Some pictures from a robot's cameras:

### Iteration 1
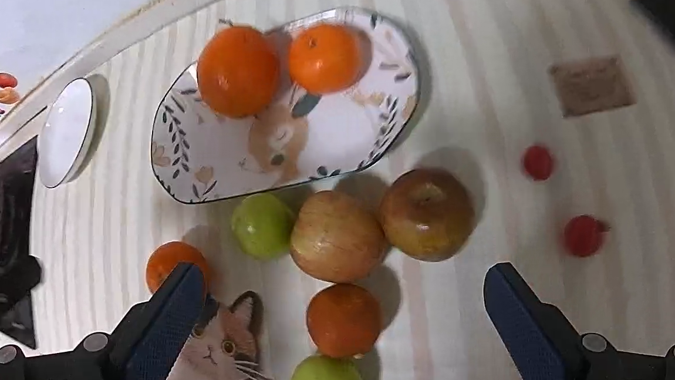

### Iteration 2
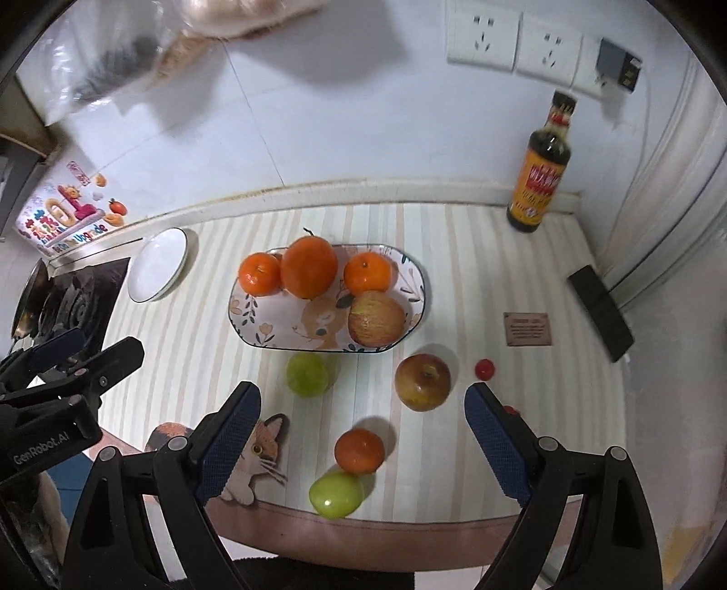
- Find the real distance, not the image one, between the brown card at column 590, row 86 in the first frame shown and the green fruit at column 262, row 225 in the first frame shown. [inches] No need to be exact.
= 11
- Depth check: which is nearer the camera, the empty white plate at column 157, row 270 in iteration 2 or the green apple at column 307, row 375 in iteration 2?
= green apple
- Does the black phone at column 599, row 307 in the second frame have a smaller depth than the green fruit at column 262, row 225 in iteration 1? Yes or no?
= no
